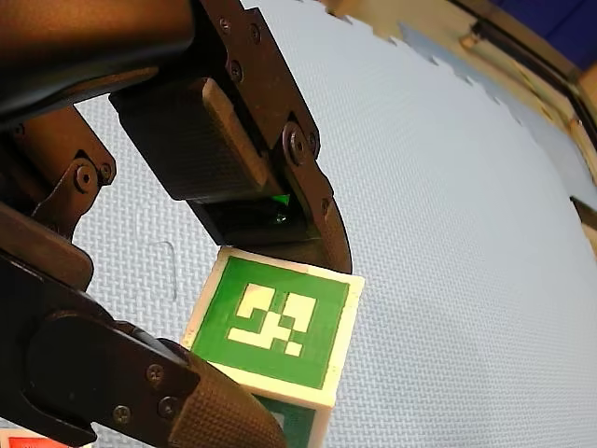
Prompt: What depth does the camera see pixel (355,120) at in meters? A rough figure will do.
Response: About 0.46 metres

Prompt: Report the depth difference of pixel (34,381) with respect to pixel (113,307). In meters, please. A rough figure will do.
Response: About -0.19 metres

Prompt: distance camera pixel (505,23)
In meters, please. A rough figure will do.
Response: About 2.91 metres

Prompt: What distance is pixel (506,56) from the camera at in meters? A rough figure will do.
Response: About 2.78 metres

